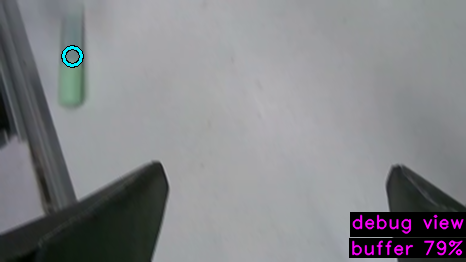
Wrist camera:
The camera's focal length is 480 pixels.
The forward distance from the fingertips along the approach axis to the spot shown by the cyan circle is 0.265 meters.
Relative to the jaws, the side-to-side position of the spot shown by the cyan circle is 0.218 meters to the left.
